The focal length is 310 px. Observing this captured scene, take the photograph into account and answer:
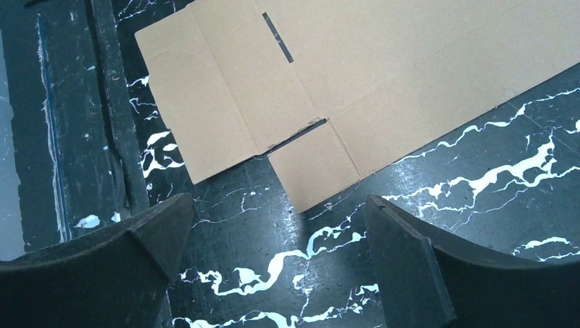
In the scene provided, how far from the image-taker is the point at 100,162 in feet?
1.050

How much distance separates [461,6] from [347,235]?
20.5cm

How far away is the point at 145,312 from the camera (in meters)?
0.102

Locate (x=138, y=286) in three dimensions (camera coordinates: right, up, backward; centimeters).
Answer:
(-4.8, -3.9, -9.8)

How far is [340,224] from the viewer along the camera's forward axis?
24.6cm

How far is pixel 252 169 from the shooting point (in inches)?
10.71

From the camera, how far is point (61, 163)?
0.331 m

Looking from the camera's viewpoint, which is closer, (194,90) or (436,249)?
(436,249)

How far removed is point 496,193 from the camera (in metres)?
0.221

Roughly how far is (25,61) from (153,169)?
9.04 inches

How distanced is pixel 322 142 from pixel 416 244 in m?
0.173

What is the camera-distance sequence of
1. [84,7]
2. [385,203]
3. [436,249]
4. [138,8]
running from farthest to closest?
[84,7] > [138,8] > [385,203] > [436,249]

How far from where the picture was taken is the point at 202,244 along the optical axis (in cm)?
27.4

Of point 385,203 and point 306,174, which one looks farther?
point 306,174

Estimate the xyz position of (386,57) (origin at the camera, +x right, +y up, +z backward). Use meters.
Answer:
(0.079, 0.088, -0.253)

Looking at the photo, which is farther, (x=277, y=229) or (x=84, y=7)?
(x=84, y=7)

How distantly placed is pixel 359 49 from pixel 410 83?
5.2 cm

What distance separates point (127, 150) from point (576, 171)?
0.377m

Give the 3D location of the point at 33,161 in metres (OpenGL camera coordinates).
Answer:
(-0.280, 0.003, -0.338)

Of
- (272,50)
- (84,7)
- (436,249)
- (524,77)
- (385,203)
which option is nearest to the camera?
(436,249)

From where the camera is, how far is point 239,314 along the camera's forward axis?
0.257 metres

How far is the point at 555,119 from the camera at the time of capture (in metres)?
0.218

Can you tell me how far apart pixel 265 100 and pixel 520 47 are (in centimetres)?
20.3
